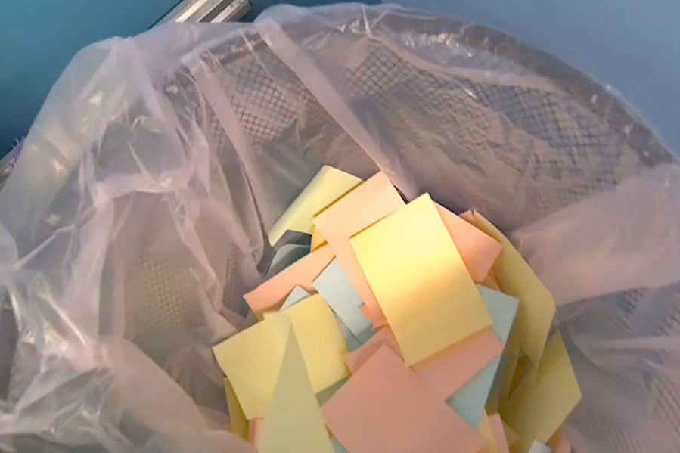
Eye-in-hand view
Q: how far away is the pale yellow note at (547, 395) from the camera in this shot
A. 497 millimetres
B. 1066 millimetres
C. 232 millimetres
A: C. 232 millimetres
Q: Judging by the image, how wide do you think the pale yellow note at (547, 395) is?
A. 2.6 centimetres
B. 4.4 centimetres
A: A. 2.6 centimetres
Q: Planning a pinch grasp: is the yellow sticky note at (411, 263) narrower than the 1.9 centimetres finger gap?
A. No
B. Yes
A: A. No
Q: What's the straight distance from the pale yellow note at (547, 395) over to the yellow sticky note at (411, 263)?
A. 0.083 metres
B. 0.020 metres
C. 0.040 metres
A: A. 0.083 metres
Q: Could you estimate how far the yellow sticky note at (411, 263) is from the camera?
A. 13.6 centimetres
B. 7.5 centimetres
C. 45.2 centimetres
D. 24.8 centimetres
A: D. 24.8 centimetres
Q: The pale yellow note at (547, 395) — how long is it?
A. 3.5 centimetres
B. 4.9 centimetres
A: B. 4.9 centimetres
